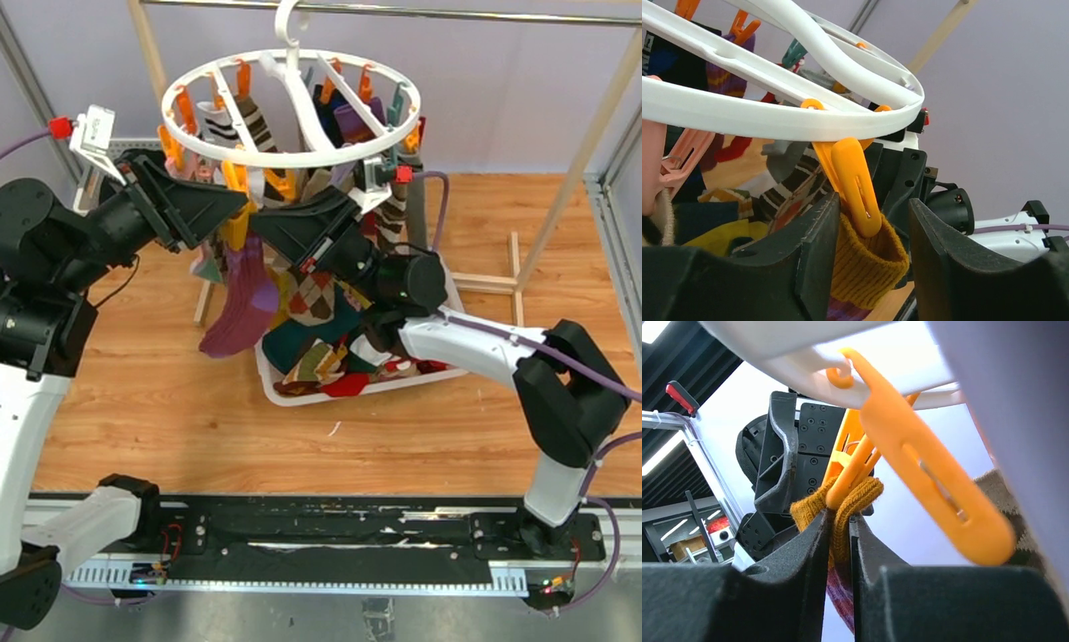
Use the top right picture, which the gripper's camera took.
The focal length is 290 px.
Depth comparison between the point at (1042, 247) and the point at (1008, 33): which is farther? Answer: That would be the point at (1008, 33).
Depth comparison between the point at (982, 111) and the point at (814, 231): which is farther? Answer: That would be the point at (982, 111).
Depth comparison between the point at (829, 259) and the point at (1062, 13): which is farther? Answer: That would be the point at (1062, 13).
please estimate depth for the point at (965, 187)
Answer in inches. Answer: I'd say 33.3 inches.
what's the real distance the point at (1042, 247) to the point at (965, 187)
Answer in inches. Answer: I get 19.5 inches.
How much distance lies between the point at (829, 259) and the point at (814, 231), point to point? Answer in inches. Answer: It's about 1.1 inches.
